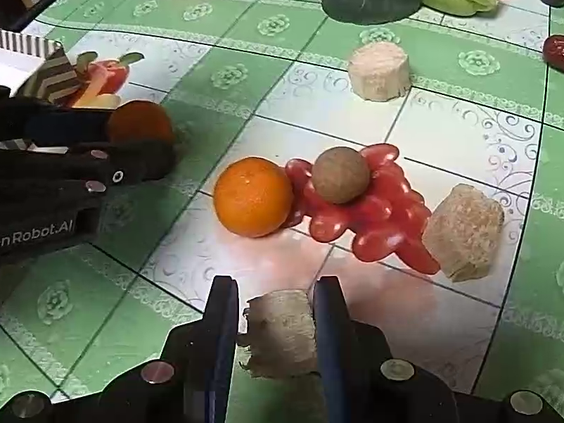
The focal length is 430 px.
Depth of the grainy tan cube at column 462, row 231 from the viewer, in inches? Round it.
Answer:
5 in
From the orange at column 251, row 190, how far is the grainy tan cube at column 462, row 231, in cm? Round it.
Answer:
8 cm
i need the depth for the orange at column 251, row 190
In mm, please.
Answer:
158 mm
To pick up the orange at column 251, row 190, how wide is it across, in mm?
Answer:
30 mm
